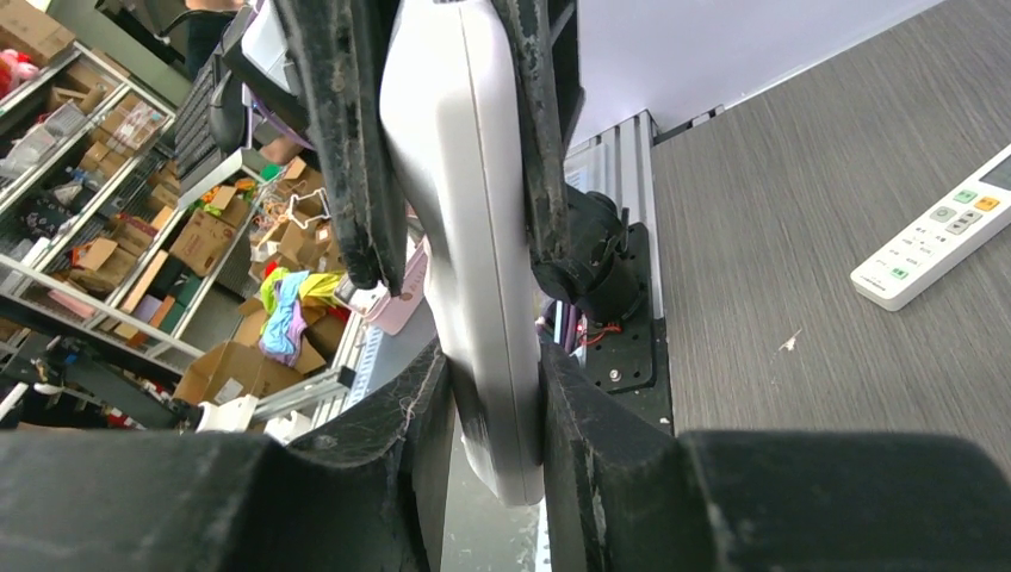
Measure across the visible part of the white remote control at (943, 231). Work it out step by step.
True size ≈ 3.9 cm
Edge pixels: (927, 211), (964, 257)
Size in pixels = √((964 - 927)² + (257 - 211)²) = 59 px
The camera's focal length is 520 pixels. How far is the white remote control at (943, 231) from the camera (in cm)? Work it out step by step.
Depth = focal length × true size / size in pixels = 520 × 3.9 / 59 = 34.4 cm
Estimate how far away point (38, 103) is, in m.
2.901
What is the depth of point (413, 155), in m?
0.079
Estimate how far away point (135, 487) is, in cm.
3.2
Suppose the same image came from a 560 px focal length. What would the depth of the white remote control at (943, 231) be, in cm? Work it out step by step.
Depth = focal length × true size / size in pixels = 560 × 3.9 / 59 = 37.0 cm
